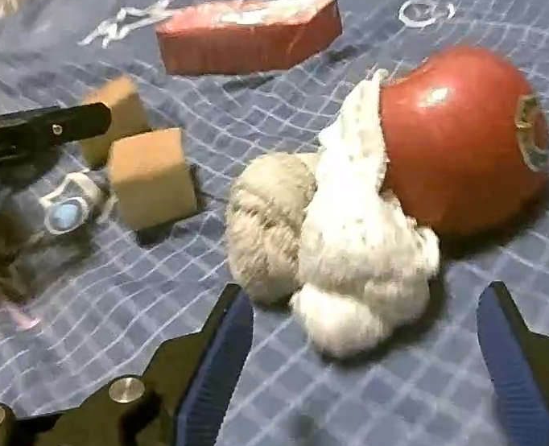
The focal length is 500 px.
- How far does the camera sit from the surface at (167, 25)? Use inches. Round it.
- 14 inches
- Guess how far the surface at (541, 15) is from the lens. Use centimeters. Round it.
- 28 centimeters
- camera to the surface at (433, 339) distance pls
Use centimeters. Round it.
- 16 centimeters
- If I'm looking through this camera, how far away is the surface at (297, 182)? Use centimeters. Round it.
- 19 centimeters
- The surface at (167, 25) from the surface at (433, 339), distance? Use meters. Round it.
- 0.31 meters
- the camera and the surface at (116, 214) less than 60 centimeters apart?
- yes
